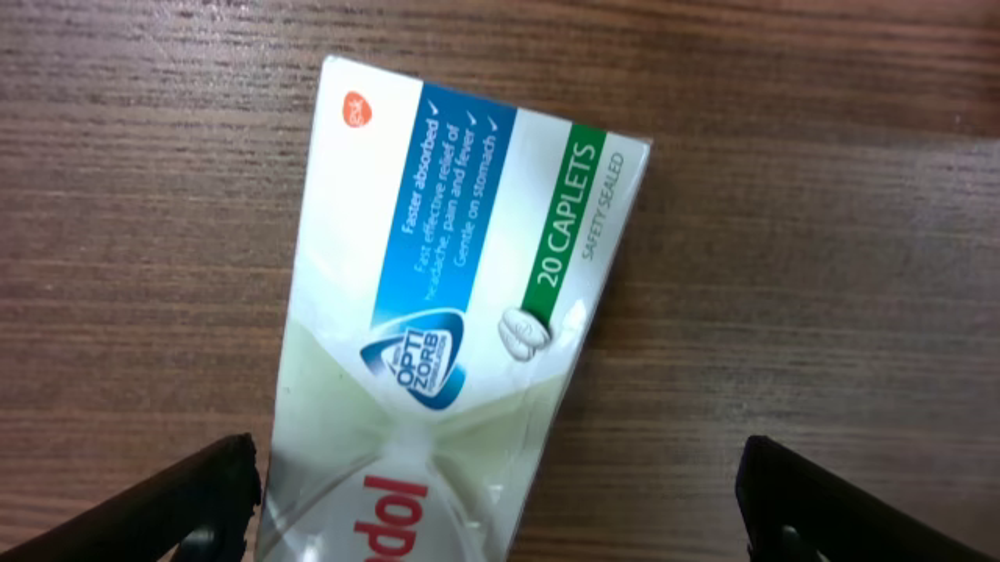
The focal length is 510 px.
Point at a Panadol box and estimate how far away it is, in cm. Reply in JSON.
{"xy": [471, 192], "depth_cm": 7.8}
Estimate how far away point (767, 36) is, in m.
0.098
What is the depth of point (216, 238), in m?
0.107
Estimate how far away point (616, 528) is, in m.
0.134
